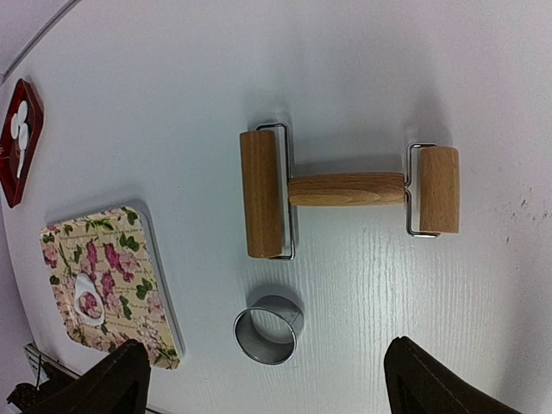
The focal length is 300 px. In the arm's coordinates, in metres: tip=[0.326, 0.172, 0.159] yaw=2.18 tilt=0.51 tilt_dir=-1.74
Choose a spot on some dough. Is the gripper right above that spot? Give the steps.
Dough: pixel (87, 298)
Spot straight below the gripper: (343, 247)
Offset right in the picture ≈ -0.376 m
Offset up in the picture ≈ -0.125 m
Picture right, in the arm's axes = (cos(yaw), sin(yaw)) = (cos(2.18), sin(2.18)) = (-0.572, 0.820)
Picture up, in the arm's axes = (-sin(yaw), cos(yaw)) = (-0.820, -0.572)
Move = offset right × picture right + offset up × picture up = -0.376 × (-0.572, 0.820) + (-0.125) × (-0.820, -0.572) = (0.318, -0.237) m
Target = tip + move = (0.326, 0.172) + (0.318, -0.237) = (0.644, -0.065) m
Length of the move = √(0.318² + (-0.237)²) = 0.397 m
Lined up (within 0.02 m)? 0.397 ≥ 0.02, so no
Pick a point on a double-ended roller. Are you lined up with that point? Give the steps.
Double-ended roller: pixel (345, 191)
Spot straight below the gripper: (343, 247)
Offset right in the picture ≈ 0.004 m
Offset up in the picture ≈ 0.049 m
Picture right, in the arm's axes = (cos(yaw), sin(yaw)) = (cos(2.18), sin(2.18)) = (-0.572, 0.820)
Picture up, in the arm's axes = (-sin(yaw), cos(yaw)) = (-0.820, -0.572)
Move = offset right × picture right + offset up × picture up = 0.004 × (-0.572, 0.820) + 0.049 × (-0.820, -0.572) = (-0.042, -0.025) m
Target = tip + move = (0.326, 0.172) + (-0.042, -0.025) = (0.284, 0.147) m
Length of the move = √((-0.042)² + (-0.025)²) = 0.049 m
Lined up (within 0.02 m)? 0.049 ≥ 0.02, so no
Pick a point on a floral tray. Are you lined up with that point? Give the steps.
Floral tray: pixel (130, 250)
Spot straight below the gripper: (343, 247)
Offset right in the picture ≈ -0.251 m
Offset up in the picture ≈ -0.029 m
Picture right, in the arm's axes = (cos(yaw), sin(yaw)) = (cos(2.18), sin(2.18)) = (-0.572, 0.820)
Picture up, in the arm's axes = (-sin(yaw), cos(yaw)) = (-0.820, -0.572)
Move = offset right × picture right + offset up × picture up = -0.251 × (-0.572, 0.820) + (-0.029) × (-0.820, -0.572) = (0.167, -0.189) m
Target = tip + move = (0.326, 0.172) + (0.167, -0.189) = (0.493, -0.017) m
Length of the move = √(0.167² + (-0.189)²) = 0.252 m
Lined up (within 0.02 m)? 0.252 ≥ 0.02, so no
